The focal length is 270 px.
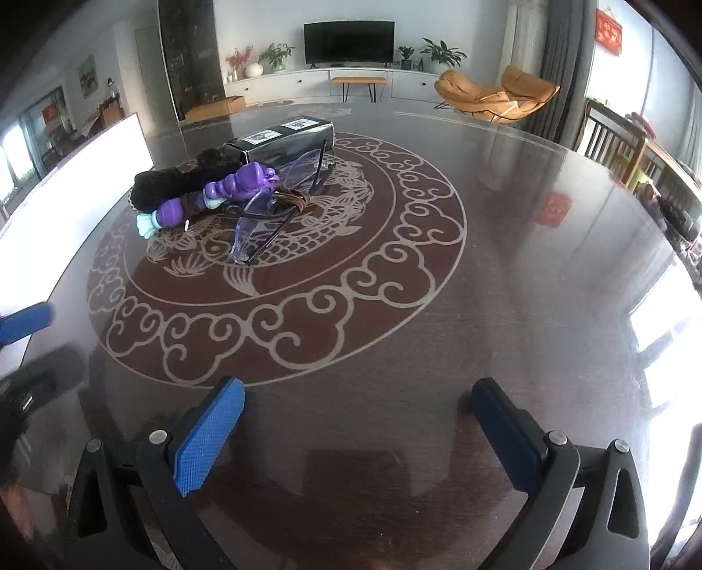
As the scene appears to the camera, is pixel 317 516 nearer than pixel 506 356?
Yes

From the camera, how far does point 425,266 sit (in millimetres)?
170

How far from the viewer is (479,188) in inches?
9.29

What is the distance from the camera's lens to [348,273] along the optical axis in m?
0.166

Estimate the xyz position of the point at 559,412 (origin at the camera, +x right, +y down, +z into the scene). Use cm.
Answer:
(11.3, 6.2, 10.9)

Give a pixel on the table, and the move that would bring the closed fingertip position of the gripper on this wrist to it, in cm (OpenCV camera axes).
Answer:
(482,272), offset (8.5, -5.7, 3.9)

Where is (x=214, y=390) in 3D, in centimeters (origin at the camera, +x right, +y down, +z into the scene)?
(-5.9, 3.7, 9.8)

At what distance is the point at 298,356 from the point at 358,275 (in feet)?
0.204

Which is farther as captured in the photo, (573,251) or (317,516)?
(573,251)

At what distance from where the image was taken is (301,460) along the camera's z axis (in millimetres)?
103

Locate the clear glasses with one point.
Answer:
(281, 206)

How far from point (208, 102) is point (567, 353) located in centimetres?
368.1

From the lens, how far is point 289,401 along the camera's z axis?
120 millimetres

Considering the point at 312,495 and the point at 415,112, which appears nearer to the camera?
the point at 312,495

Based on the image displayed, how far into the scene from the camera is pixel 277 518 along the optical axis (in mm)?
86

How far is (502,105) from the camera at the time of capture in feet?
4.040

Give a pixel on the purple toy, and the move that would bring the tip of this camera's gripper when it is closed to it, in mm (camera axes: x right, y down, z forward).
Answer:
(211,202), offset (-118, -117, 57)

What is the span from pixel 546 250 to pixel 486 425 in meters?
0.169

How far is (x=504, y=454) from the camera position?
0.246 feet

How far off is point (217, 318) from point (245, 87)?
322.3 centimetres
